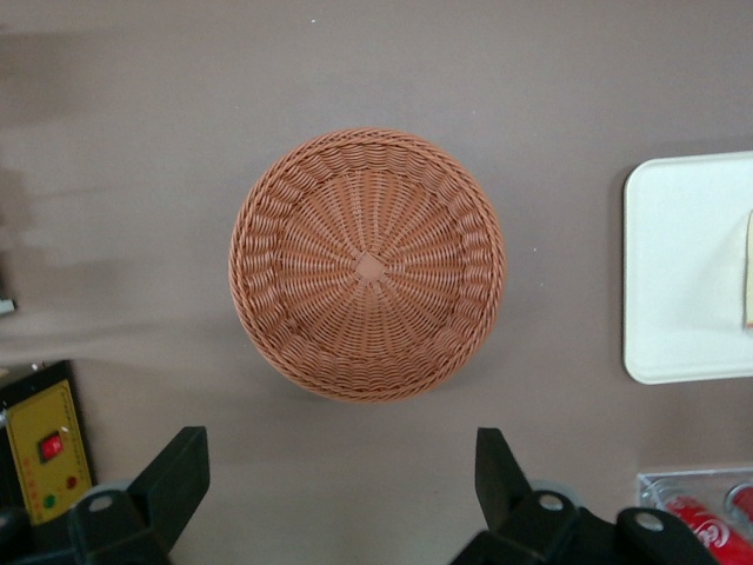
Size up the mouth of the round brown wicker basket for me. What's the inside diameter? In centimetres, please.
27.2
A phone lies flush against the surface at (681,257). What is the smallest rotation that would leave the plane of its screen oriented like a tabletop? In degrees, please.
0
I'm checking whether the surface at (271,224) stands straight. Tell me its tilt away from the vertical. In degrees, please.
33
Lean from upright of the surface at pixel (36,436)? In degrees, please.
2
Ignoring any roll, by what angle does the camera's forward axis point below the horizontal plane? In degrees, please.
82
